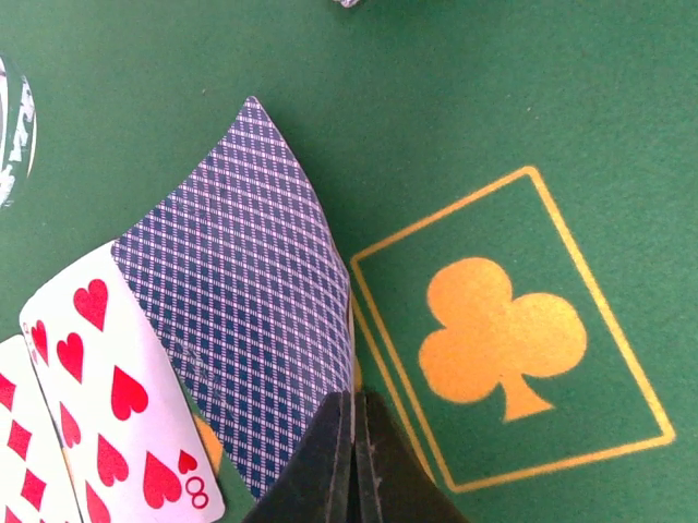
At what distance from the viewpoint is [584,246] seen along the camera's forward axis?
7.8cm

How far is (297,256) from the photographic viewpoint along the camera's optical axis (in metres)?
0.098

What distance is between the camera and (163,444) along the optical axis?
119mm

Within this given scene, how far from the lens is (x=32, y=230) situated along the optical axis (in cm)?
14.5

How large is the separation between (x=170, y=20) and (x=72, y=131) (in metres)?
0.050

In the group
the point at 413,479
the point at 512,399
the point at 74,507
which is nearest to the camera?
the point at 413,479

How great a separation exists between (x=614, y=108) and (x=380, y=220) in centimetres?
4.8

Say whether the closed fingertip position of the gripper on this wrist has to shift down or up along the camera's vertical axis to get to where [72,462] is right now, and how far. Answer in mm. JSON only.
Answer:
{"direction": "down", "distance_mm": 29}

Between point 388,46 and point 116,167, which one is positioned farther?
point 116,167

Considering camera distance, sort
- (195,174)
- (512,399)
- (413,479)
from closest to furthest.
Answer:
(413,479), (512,399), (195,174)

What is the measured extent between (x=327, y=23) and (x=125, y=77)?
0.217 feet

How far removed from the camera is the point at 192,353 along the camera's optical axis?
0.109m

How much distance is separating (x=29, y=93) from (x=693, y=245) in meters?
0.188

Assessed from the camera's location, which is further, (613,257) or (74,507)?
(74,507)

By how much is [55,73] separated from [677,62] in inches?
6.55

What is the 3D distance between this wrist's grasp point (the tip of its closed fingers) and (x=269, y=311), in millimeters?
31

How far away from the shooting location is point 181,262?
0.109 m

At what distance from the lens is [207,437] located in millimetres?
116

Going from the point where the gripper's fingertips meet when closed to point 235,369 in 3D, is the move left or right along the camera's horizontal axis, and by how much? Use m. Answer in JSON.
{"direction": "left", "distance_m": 0.028}

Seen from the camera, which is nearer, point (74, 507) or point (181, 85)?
point (181, 85)

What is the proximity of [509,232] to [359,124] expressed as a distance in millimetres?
40

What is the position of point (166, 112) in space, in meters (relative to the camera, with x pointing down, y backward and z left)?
(-0.042, -0.118, 0.050)

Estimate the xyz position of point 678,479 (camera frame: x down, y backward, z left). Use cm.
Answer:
(3.8, -7.4, -5.8)

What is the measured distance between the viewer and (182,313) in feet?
0.359

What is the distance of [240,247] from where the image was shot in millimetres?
103

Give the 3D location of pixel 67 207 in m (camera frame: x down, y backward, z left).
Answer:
(-0.018, -0.137, 0.090)

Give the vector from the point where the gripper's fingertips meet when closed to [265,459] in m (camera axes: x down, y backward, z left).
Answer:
(0.013, -0.007, 0.021)
